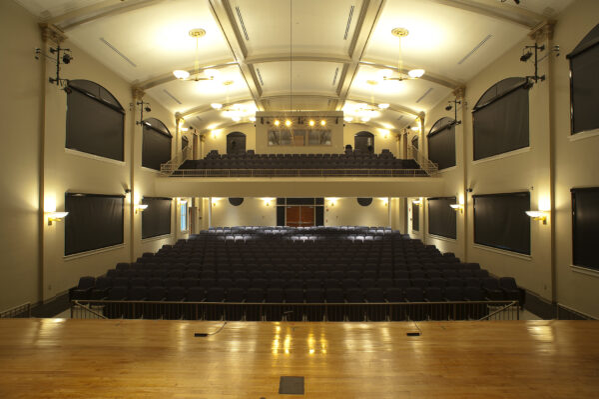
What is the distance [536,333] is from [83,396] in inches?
245

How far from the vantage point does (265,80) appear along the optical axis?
1711 centimetres

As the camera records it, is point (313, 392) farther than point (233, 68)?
No

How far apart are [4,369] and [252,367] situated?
10.0 feet

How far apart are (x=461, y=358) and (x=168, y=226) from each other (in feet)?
54.7

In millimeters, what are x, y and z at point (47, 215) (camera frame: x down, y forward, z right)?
(457, 8641, -7210)

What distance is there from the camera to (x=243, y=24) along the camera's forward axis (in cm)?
1156

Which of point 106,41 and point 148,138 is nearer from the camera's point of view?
point 106,41

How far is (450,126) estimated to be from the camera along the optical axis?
1414 centimetres

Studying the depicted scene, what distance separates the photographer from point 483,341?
4.48 meters

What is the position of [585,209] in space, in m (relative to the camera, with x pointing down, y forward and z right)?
(0.24, 7.38, 6.98)

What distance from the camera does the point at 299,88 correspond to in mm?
18312

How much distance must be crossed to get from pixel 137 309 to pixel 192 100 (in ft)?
44.1

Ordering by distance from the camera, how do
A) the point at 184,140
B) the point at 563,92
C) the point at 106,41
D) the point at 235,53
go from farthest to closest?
the point at 184,140 → the point at 235,53 → the point at 106,41 → the point at 563,92

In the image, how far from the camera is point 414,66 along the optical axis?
43.7ft

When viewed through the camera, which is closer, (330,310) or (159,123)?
(330,310)

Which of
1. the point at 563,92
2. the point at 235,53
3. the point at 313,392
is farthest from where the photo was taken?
the point at 235,53

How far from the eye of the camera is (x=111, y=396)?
3229mm

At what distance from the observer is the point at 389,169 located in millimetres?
16516

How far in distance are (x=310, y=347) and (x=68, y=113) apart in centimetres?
1069

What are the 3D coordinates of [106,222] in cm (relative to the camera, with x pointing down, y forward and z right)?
(90, 1183, -756)

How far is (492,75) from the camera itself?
11445mm

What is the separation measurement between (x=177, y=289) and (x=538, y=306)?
32.8ft
